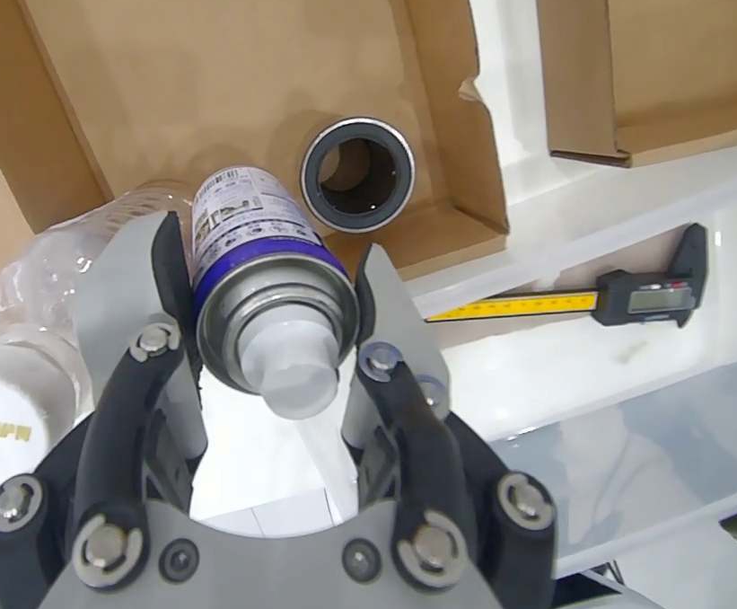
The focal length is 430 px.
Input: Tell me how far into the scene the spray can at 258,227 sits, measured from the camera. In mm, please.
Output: Depth: 117 millimeters.
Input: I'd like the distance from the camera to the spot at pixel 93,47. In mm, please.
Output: Estimated at 198 millimeters.
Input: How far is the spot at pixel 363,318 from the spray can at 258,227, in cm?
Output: 3.8 centimeters or so.
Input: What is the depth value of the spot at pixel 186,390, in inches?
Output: Maybe 3.6 inches.
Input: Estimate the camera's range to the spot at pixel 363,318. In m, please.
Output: 0.116 meters, roughly.
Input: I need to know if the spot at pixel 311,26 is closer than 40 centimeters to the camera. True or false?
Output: True.
